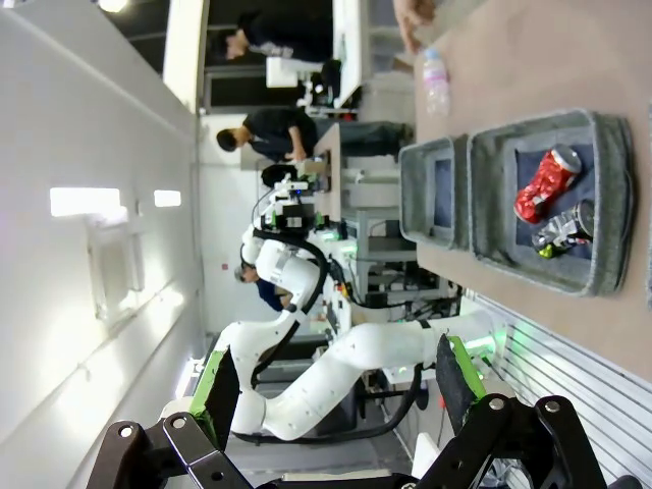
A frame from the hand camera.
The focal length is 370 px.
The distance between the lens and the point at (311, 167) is 2.52 meters.
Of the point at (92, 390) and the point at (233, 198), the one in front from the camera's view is the point at (92, 390).
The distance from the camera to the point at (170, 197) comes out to 4.16 meters.
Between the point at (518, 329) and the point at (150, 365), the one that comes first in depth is the point at (518, 329).
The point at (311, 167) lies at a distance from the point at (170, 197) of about 2.39 meters.
